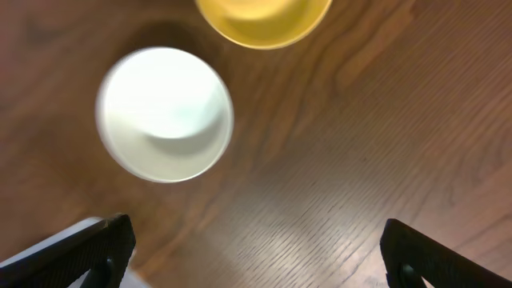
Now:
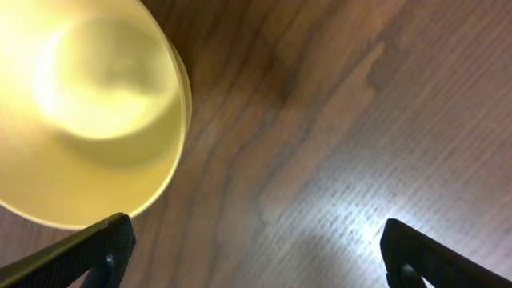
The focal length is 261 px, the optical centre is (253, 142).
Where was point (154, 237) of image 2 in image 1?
[259, 91]
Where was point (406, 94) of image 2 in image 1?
[431, 18]
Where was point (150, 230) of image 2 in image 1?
[258, 85]
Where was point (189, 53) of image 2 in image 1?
out of view
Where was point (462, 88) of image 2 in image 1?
[461, 20]
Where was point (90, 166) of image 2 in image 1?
[235, 30]
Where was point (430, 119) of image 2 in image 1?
[442, 36]
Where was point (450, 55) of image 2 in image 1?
[457, 0]
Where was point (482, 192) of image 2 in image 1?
[465, 87]
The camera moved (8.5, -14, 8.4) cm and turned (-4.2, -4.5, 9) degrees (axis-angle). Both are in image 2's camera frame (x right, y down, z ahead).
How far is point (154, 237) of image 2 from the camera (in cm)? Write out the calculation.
In image 1: (259, 91)
Lens distortion: small
Corrected for the turn = (259, 91) rotated by (4.2, 4.5, -9) degrees = (270, 69)
Disparity in y = 69 - 237 = -168 px
Pixels from centre = 69 - 142 = -73 px
Depth = (focal length * move down - pixels from centre * move ahead) / disparity = (261 * (-14) - (-73) * 8.4) / (-168) = (-3654 - (-613.2)) / (-168) = -3040.8 / (-168) = 18.1 cm
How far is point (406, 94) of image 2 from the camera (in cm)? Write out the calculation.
In image 1: (431, 18)
Lens distortion: small
Corrected for the turn = (431, 18) rotated by (4.2, 4.5, -9) degrees = (446, -46)
Disparity in y = -46 - 94 = -140 px
Pixels from centre = -46 - 142 = -188 px
Depth = (focal length * move down - pixels from centre * move ahead) / disparity = (261 * (-14) - (-188) * 8.4) / (-140) = (-3654 - (-1579.2)) / (-140) = -2074.8 / (-140) = 14.8 cm
